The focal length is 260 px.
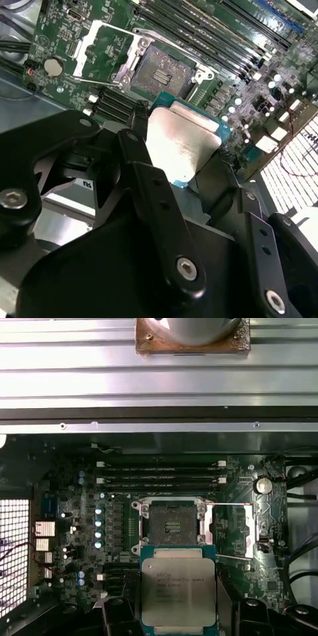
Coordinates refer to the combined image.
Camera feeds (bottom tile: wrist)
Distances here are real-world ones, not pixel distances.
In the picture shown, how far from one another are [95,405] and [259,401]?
0.222 metres

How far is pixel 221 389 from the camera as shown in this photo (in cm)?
35.6

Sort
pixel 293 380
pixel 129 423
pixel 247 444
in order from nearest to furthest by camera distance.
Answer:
pixel 129 423, pixel 247 444, pixel 293 380

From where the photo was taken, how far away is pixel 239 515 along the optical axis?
0.325 meters

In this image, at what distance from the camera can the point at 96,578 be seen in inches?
12.11

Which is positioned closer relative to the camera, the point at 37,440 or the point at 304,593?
the point at 37,440

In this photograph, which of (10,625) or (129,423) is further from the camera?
(10,625)

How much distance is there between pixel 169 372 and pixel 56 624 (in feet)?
1.107

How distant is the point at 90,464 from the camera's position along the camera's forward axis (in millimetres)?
337

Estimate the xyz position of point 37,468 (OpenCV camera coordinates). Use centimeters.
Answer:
(-12.4, -0.9, 26.9)

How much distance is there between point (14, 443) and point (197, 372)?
0.255m

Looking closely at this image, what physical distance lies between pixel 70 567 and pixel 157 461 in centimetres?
16.9

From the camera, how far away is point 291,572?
33.0cm

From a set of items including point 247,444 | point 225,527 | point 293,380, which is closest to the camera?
point 247,444

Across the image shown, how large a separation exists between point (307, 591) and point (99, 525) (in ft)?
0.905

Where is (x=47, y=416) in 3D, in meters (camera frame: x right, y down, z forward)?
(-0.080, -0.043, 0.189)

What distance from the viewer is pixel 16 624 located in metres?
0.263

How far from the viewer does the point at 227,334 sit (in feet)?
1.158

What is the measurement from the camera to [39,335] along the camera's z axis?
1.209 feet

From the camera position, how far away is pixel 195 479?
12.93 inches

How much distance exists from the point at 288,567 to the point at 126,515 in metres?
0.204

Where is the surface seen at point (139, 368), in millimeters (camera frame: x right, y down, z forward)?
(-27, -149, 363)
